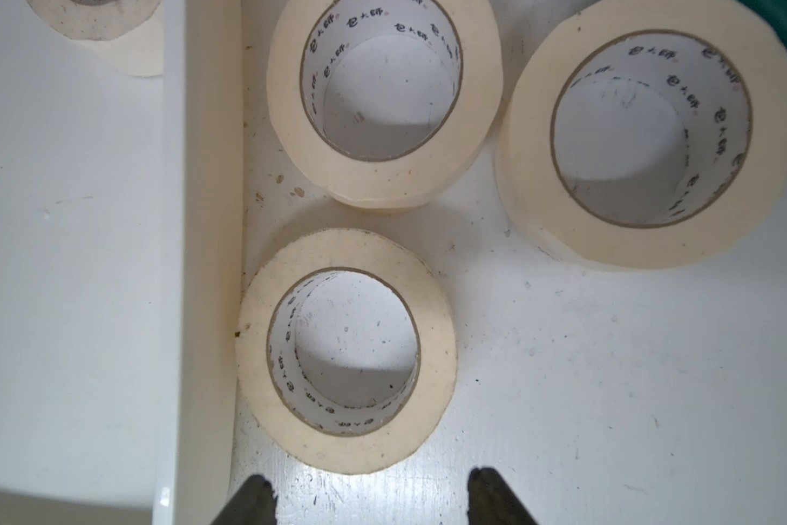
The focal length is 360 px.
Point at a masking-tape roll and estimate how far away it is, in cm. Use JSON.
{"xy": [344, 439], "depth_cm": 18.7}
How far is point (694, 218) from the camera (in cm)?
16.0
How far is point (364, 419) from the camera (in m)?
0.198
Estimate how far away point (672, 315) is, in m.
0.194
